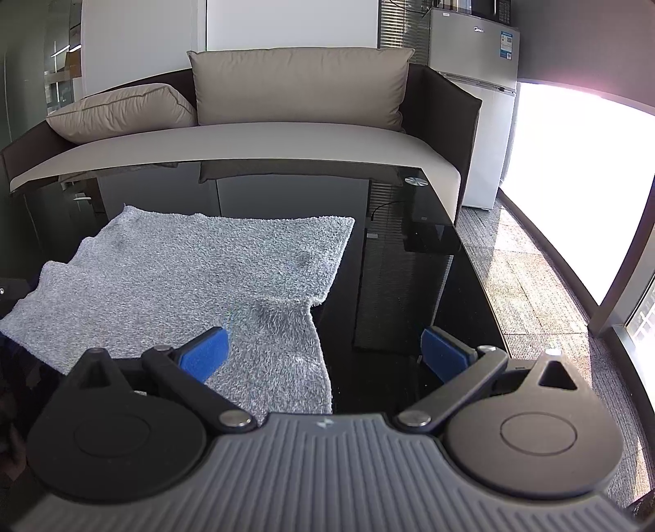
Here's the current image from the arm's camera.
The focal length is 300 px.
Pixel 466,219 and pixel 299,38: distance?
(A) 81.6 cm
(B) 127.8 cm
(B)
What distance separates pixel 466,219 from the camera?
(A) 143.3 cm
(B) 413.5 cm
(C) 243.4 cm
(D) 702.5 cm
(A)
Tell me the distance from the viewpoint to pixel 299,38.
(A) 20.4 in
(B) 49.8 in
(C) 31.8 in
(B)
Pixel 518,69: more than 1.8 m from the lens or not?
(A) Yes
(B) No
(B)
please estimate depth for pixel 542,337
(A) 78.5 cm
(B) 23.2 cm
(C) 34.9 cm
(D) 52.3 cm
(A)
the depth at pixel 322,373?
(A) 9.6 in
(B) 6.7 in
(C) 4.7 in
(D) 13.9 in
(B)
